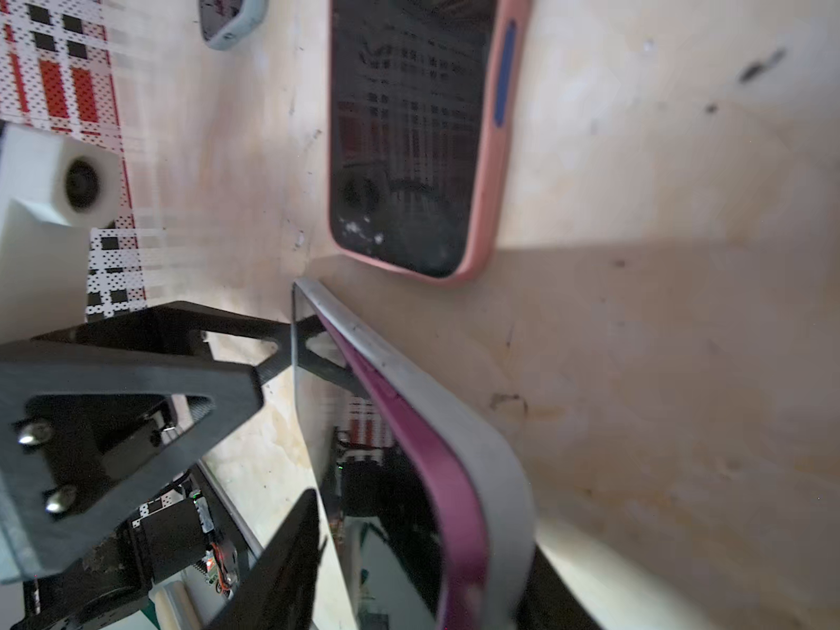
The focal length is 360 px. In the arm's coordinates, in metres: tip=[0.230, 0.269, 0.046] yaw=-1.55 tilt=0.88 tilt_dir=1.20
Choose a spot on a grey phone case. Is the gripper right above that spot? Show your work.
Grey phone case: at (501, 483)
Going straight down, the gripper lands at: (390, 512)
Gap right in the image ≈ 0.034 m
Gap up in the image ≈ 0.027 m
Image right, in the arm's axes = (cos(yaw), sin(yaw)) = (cos(-1.55), sin(-1.55)) = (0.021, -1.000)
Image up, in the arm's axes = (-sin(yaw), cos(yaw)) = (1.000, 0.021)
Move = gap right × image right + gap up × image up = 0.034 × (0.021, -1.000) + 0.027 × (1.000, 0.021) = (0.028, -0.033) m
New position = tip + move = (0.230, 0.269) + (0.028, -0.033) = (0.258, 0.236) m
Length of the move = √(0.028² + (-0.033)²) = 0.043 m
Lined up (within 0.02 m)? 0.043 ≥ 0.02, so no
